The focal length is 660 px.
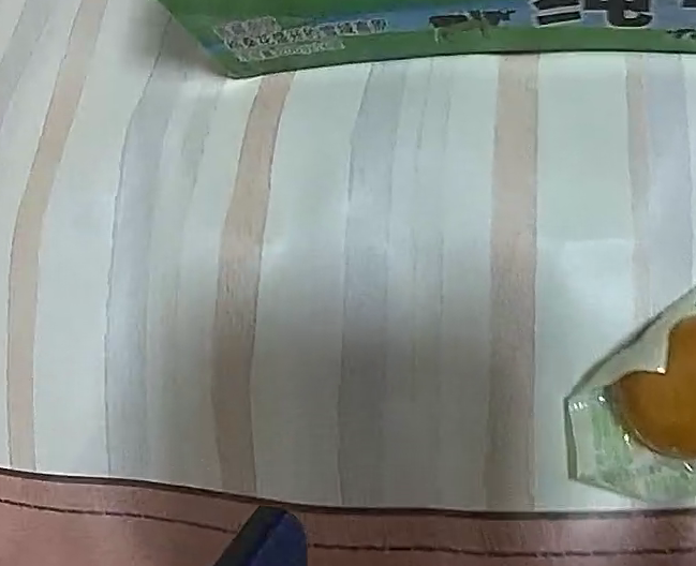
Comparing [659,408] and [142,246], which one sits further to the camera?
[142,246]

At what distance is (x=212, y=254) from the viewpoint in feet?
0.723

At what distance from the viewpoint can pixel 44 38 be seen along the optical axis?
0.262 metres

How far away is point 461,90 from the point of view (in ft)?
0.675

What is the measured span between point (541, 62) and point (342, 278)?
93 mm

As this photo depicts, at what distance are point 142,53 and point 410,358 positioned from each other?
16.3cm

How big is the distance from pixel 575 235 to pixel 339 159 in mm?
79

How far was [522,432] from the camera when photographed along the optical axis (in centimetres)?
17.9

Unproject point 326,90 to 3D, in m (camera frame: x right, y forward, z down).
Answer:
(-0.010, 0.221, -0.065)

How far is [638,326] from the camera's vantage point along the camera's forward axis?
17.3cm

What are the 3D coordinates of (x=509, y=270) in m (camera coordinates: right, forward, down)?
(0.047, 0.188, -0.004)

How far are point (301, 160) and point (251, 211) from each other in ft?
0.077

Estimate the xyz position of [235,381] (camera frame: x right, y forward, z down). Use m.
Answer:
(-0.037, 0.210, 0.030)

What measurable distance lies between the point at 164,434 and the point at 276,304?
0.058 m

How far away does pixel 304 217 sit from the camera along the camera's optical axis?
213 mm

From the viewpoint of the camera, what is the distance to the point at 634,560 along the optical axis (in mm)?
162

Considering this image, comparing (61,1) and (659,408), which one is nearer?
(659,408)

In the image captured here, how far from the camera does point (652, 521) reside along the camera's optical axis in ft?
0.532

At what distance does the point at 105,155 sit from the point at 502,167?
0.487 ft

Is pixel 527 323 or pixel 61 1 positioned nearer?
pixel 527 323

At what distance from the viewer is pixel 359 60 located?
0.220m
